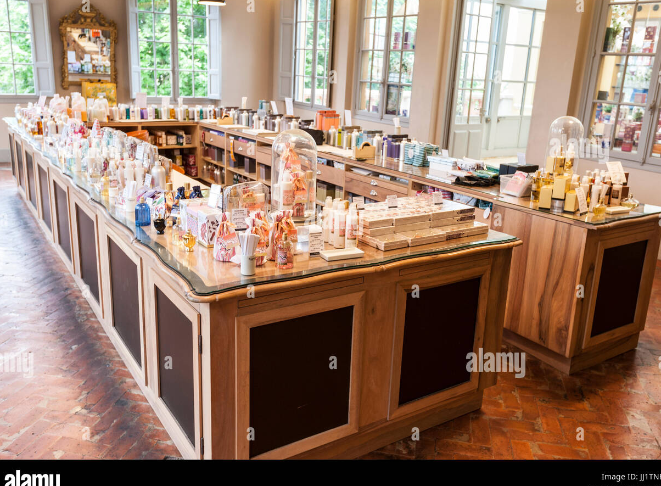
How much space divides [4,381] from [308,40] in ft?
32.9

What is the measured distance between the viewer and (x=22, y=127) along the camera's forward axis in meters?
7.63

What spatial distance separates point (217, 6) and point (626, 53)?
902 cm

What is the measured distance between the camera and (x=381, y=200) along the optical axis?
578 centimetres

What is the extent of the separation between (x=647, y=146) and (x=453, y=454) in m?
5.38

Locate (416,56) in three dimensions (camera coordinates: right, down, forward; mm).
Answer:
(1440, -3106, 9321)

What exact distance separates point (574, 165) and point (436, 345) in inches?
203

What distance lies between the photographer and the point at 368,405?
3008 millimetres

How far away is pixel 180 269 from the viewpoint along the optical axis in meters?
2.61

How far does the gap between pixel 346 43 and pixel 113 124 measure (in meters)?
4.70

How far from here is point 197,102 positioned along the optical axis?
1300cm

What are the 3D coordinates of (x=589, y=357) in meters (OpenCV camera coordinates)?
(1.99, 0.88, 4.28)

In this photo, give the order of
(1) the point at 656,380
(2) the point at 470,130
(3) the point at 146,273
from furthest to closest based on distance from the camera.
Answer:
(2) the point at 470,130
(1) the point at 656,380
(3) the point at 146,273

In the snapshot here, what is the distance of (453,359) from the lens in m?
3.36

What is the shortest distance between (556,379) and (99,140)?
4.37 m

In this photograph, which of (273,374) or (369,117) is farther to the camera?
(369,117)

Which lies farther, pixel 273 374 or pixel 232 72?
pixel 232 72

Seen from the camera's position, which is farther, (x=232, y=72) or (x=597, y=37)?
(x=232, y=72)

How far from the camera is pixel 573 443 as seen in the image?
3.35 meters

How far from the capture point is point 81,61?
11.4 m

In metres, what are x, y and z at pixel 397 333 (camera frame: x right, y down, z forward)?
(0.36, 0.49, 3.01)

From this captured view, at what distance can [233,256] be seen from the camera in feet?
9.01

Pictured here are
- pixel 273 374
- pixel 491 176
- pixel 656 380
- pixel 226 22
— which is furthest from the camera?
pixel 226 22
